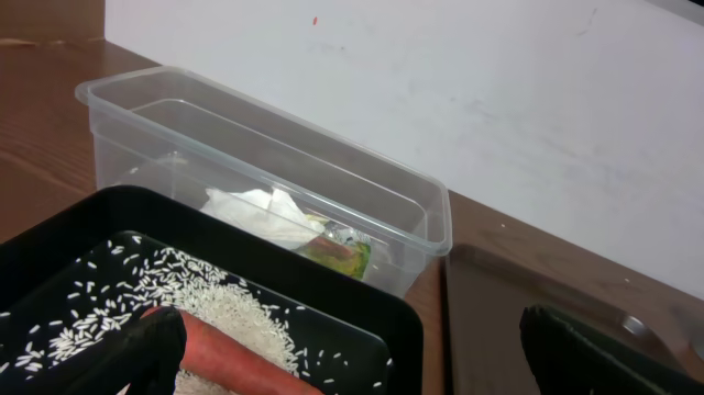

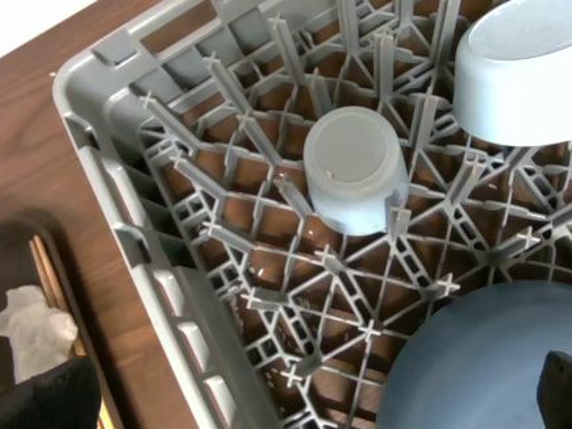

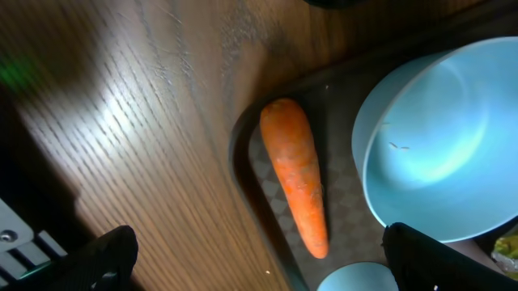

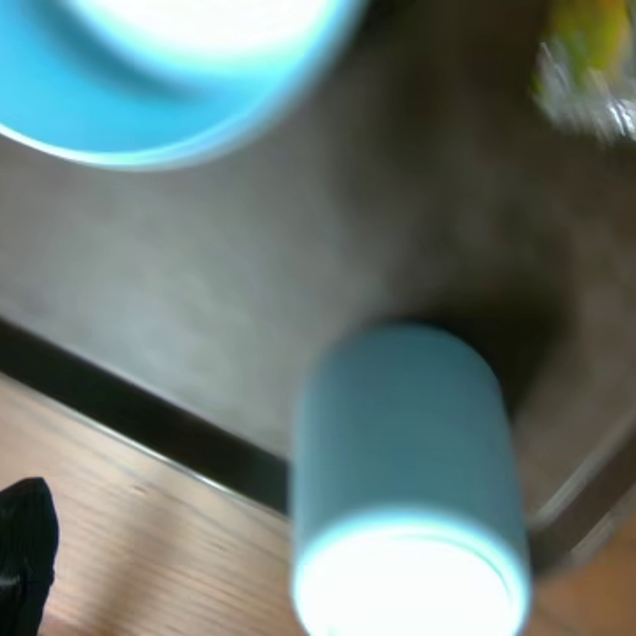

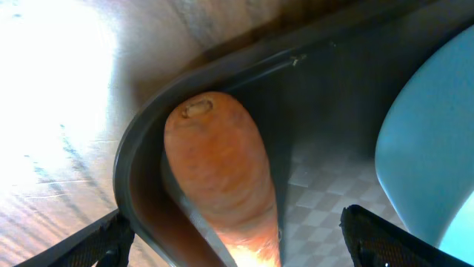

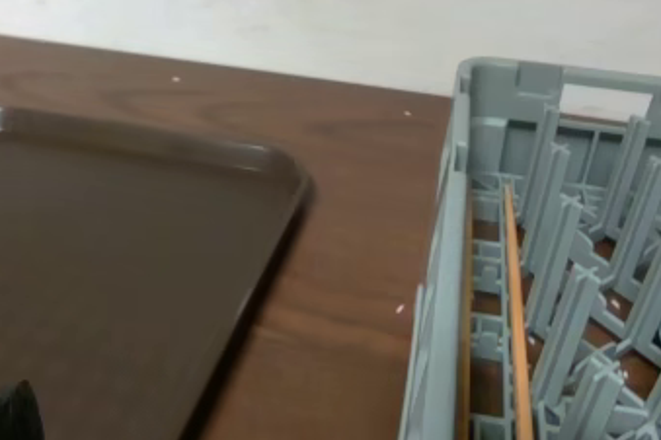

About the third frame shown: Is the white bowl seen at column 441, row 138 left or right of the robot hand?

The answer is right.

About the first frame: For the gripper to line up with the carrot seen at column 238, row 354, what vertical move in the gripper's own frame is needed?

Go 111 millimeters down.

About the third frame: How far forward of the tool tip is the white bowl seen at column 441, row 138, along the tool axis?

98 millimeters along the approach axis.

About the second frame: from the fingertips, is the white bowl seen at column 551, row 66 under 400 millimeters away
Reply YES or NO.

YES.

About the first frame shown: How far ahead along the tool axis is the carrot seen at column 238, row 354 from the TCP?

Approx. 83 millimeters.

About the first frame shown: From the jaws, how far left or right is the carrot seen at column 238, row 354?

Should be 70 millimeters to the left.

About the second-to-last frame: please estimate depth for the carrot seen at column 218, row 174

Its depth is about 77 millimeters.

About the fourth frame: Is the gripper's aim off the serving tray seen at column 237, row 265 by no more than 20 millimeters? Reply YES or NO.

NO.

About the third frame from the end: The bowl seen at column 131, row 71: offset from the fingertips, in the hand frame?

67 millimeters to the left, 67 millimeters up and 111 millimeters forward from the fingertips.

